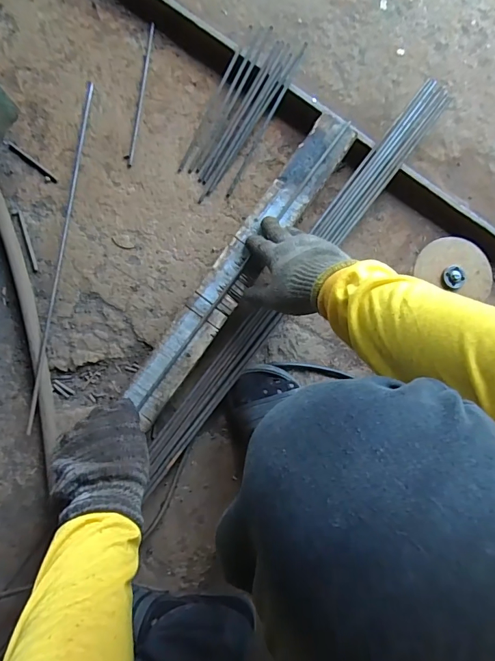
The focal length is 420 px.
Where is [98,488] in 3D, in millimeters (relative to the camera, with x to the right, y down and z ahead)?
(-149, 159, 417)

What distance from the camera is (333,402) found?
0.191 meters

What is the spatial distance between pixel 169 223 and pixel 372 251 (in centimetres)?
30.4

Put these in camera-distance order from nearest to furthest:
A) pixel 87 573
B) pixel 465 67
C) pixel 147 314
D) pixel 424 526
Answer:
pixel 424 526, pixel 87 573, pixel 147 314, pixel 465 67

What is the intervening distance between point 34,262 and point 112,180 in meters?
0.163

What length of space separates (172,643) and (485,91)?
2.952 feet

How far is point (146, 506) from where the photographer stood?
1.831 ft

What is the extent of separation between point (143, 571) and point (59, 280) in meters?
0.419

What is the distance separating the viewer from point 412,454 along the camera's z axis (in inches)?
6.27

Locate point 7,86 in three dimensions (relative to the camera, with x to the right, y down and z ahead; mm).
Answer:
(-357, -362, 617)

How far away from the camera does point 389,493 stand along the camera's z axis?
149mm

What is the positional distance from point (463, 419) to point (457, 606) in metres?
0.071

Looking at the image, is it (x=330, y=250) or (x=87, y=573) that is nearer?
(x=87, y=573)

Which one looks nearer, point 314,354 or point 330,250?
point 330,250

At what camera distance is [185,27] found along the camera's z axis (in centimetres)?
61.6

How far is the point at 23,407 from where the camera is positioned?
585mm

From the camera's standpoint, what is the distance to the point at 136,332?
599 mm

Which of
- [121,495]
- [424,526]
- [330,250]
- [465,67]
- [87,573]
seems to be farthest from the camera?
[465,67]

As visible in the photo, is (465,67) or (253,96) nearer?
(253,96)

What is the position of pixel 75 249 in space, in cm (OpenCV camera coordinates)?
(-24.9, -11.7, 60.2)

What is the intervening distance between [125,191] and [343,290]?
1.283 ft

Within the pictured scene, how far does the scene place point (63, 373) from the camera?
59.2 centimetres

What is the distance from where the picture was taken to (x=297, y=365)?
1.996 feet
